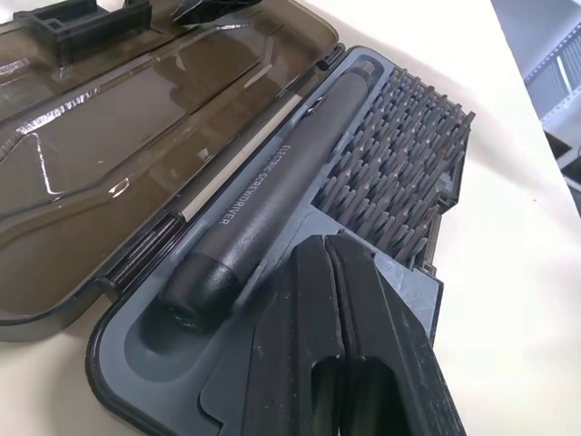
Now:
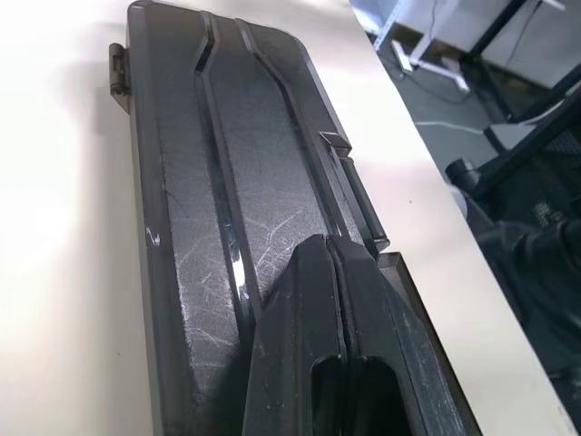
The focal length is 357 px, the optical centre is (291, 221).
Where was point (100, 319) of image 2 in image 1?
hidden
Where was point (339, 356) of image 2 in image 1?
on the gripper
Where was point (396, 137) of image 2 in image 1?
[553, 256]
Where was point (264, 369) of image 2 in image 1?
on the gripper
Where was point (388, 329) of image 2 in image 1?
on the gripper
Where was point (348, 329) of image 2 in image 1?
on the gripper
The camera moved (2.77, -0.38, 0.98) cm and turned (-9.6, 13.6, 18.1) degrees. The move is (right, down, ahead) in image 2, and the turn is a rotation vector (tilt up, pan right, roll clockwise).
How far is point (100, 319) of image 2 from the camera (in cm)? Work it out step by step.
In image 1: hidden, so can't triangulate
Depth by eye ≈ 9.6 cm
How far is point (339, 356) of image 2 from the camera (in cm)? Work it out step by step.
In image 1: it moves with the camera, so can't triangulate
Depth by eye ≈ 5.7 cm
